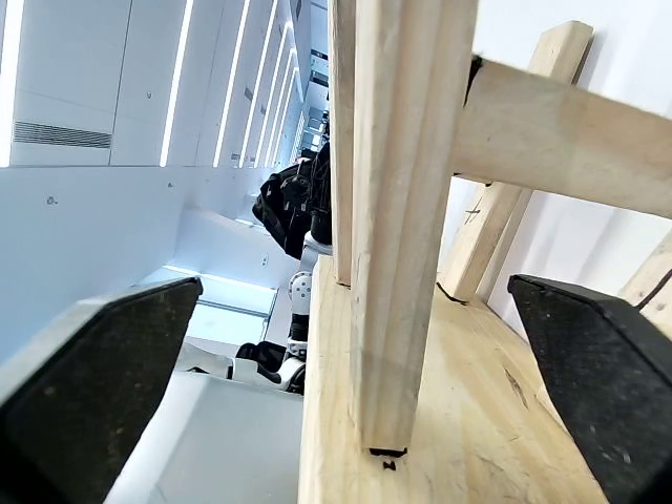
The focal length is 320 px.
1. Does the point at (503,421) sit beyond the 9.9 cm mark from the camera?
yes
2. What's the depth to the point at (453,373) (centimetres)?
approximately 15.2 cm
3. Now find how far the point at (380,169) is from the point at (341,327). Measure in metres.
approximately 0.112 m
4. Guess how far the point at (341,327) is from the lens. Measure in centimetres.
approximately 16.2 cm
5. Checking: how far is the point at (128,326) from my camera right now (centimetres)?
approximately 6.7 cm
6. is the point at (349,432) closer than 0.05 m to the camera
no
